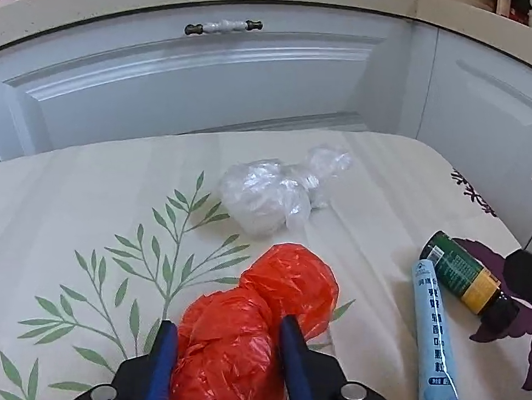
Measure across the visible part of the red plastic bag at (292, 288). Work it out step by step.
Real size ≈ 4.2 cm
Opposite edges: (267, 251), (322, 332)
Size in the image = √((322 − 267)² + (332 − 251)²) = 98 px
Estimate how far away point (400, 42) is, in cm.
51.6
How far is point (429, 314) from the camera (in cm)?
14.0
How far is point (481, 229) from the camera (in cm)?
20.1
